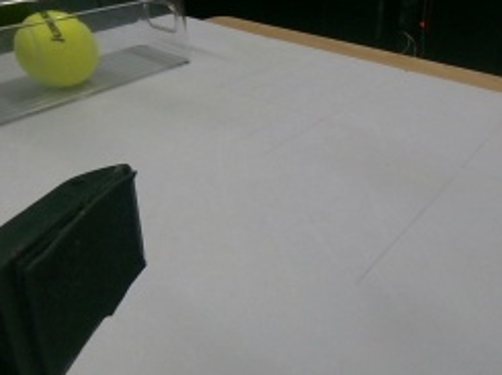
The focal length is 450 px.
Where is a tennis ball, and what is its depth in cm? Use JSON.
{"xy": [56, 39], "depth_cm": 36.3}
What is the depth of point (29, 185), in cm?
28.1
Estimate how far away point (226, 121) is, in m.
0.361
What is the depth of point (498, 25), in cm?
150.3
